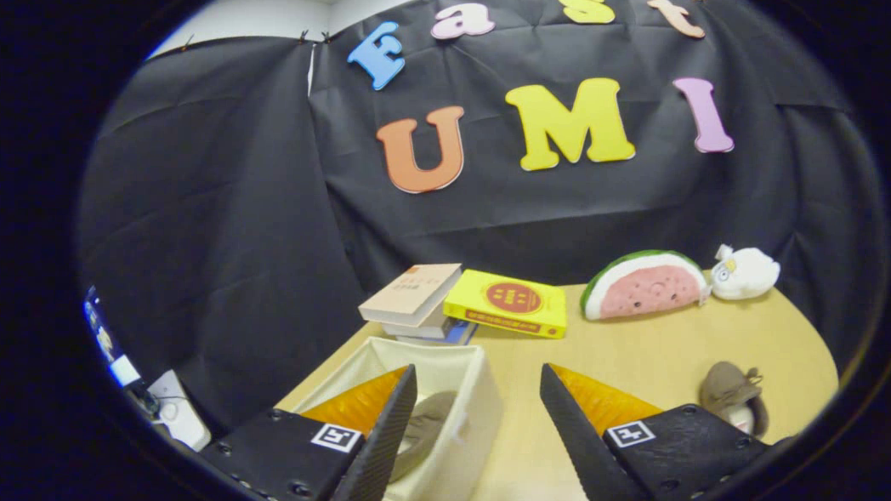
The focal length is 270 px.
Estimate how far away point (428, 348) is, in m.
0.313
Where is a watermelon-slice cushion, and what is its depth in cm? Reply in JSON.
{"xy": [645, 285], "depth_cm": 49.4}
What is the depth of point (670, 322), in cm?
46.7
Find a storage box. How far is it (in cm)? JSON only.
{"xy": [477, 412], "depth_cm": 25.0}
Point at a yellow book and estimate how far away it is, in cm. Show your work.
Location: (509, 302)
Endpoints: (449, 291), (567, 315)
Size in pixels = √((567 − 449)² + (315 − 291)²) = 120 px
True size ≈ 25.7 cm
Depth = focal length × true size / size in pixels = 270 × 25.7 / 120 = 57.8 cm
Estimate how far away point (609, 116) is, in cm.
64.9
